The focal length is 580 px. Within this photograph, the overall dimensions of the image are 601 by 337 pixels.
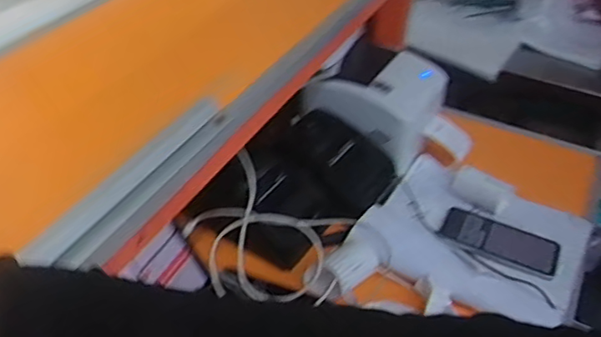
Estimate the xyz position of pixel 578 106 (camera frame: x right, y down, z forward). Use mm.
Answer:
(656, -146, 1368)

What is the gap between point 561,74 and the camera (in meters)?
1.305

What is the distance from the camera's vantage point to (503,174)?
5.750 ft

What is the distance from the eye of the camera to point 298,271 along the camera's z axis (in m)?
0.826

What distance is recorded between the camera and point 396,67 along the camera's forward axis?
106.8cm

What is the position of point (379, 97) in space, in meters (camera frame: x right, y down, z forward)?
(0.127, -0.115, 0.934)

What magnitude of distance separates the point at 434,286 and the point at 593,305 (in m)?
1.309

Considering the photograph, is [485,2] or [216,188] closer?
[216,188]

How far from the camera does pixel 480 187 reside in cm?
94.5

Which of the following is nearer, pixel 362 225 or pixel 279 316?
pixel 279 316

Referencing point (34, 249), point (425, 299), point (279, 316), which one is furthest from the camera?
point (425, 299)

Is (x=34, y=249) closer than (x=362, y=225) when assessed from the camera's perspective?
Yes

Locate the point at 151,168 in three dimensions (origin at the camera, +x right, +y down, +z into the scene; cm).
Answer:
(-18.7, -0.1, 73.0)

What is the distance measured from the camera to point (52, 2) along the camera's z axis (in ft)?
2.626

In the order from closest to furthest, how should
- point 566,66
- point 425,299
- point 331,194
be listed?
point 425,299 < point 331,194 < point 566,66

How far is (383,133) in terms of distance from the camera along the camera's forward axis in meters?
0.953

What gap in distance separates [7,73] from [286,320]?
1.727 ft

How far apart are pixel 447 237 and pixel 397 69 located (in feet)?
1.132

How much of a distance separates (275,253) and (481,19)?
886 millimetres

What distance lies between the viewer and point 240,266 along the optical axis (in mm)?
809

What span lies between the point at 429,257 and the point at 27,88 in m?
0.569

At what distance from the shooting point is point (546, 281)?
81.4 cm

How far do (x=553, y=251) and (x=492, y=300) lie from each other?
169 mm
